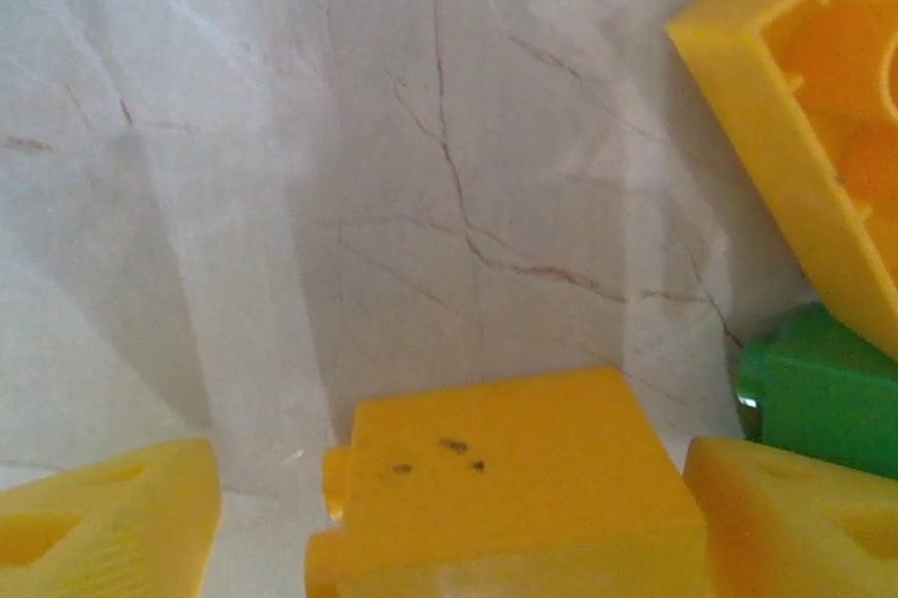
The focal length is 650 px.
**After releasing the green lego located at (824, 395), which way in the camera image should the wrist move to get to the yellow brick located at (522, 499), right or left?
[A] right [B] left**
B

**To increase the gap between the yellow brick located at (522, 499) and the green lego located at (824, 395) by moving only the yellow brick located at (522, 499), do I sweep it right or left in the image?
[A] left [B] right**
A

